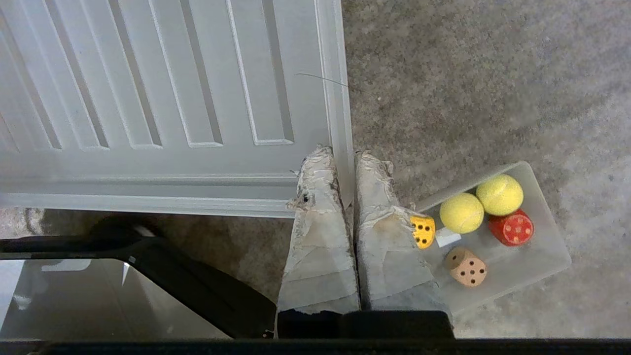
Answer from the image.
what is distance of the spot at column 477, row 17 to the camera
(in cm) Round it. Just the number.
52
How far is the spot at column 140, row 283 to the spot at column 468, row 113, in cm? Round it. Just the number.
54
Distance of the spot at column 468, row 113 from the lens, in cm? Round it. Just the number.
54
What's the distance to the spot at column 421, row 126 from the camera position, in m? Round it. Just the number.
0.55
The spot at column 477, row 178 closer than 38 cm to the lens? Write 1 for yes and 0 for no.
0
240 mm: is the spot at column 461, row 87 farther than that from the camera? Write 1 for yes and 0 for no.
1
